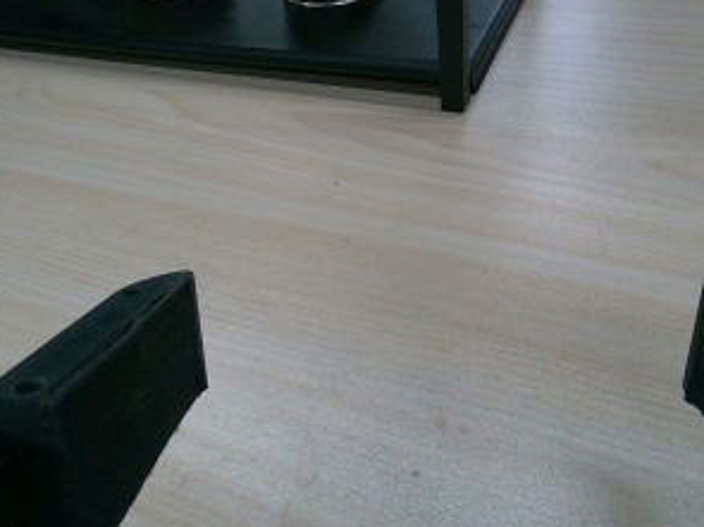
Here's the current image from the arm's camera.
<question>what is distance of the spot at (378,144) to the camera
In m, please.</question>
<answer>approximately 0.206 metres</answer>
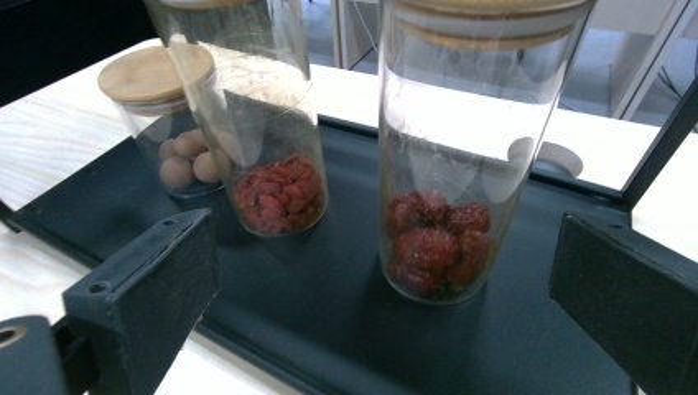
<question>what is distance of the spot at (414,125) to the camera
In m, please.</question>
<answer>approximately 0.125 metres</answer>
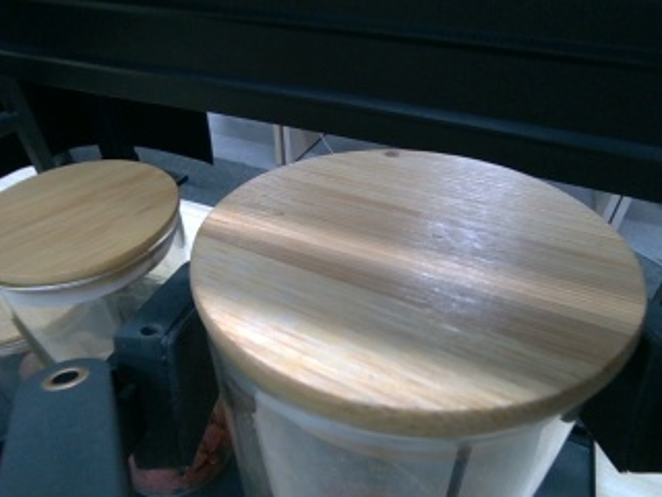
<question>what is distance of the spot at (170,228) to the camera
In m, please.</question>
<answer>approximately 0.154 metres</answer>
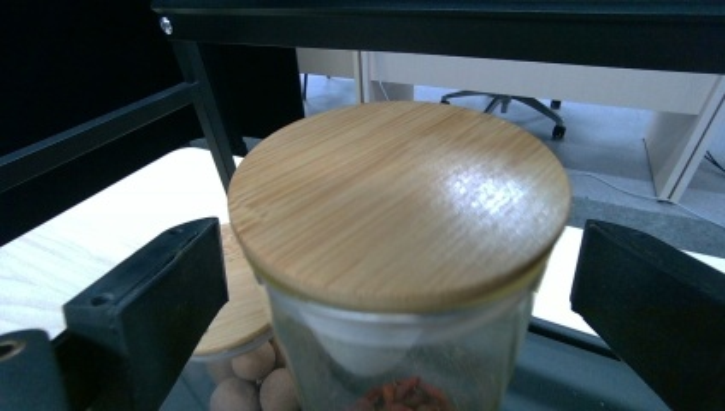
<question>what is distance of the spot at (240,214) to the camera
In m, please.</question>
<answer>approximately 0.068 metres</answer>
